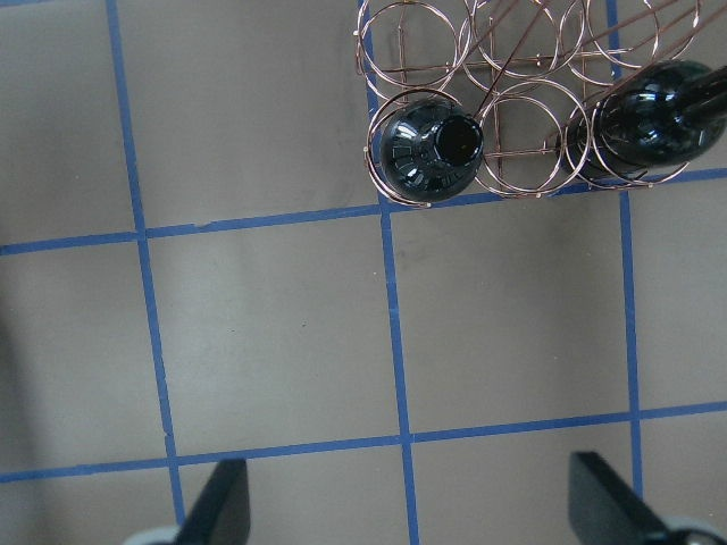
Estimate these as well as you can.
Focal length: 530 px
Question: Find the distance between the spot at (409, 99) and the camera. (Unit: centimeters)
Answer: The camera sees the spot at (409, 99) at a depth of 51.4 cm.

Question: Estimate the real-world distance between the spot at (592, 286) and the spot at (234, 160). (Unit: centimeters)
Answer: The estimated distance from the spot at (234, 160) to the spot at (592, 286) is 38.1 cm.

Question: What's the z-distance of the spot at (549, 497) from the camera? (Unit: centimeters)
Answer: The camera is separated from the spot at (549, 497) by 55.6 cm.

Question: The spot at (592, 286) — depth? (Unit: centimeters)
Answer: The z-distance from the camera to the spot at (592, 286) is 53.2 cm.

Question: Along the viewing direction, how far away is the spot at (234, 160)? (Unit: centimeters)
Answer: The spot at (234, 160) has a depth from the camera of 52.0 cm.

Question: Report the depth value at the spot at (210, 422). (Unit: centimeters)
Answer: The spot at (210, 422) sits 54.9 cm from the camera.

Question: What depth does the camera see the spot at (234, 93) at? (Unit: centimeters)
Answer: Relative to the camera, the spot at (234, 93) sits at a depth of 51.3 cm.

